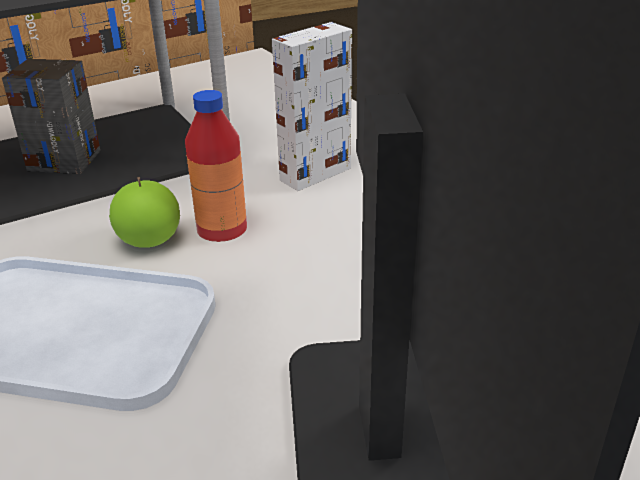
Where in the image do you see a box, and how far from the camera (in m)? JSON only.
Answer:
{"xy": [52, 115], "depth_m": 0.898}

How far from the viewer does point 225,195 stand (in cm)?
78.8

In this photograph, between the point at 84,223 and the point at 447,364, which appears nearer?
the point at 447,364

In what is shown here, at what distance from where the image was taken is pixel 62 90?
87.9 cm

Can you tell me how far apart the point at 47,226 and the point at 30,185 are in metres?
0.10

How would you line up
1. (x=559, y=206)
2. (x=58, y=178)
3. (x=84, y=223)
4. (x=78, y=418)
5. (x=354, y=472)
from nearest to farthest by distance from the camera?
1. (x=559, y=206)
2. (x=354, y=472)
3. (x=78, y=418)
4. (x=84, y=223)
5. (x=58, y=178)

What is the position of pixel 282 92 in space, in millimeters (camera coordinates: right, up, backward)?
(-44, 173, -854)

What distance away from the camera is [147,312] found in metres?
0.71

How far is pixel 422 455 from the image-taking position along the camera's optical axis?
553 millimetres

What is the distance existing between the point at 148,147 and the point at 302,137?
250 mm

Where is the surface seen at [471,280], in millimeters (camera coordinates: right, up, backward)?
(68, -18, -327)

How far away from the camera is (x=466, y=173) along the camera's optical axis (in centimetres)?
32.4

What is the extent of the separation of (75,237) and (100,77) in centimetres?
53.5

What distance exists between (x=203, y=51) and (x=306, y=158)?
0.56 m

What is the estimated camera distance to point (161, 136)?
1.03 m

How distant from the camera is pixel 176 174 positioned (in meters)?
0.94

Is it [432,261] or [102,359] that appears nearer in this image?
[432,261]

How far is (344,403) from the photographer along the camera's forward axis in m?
0.60
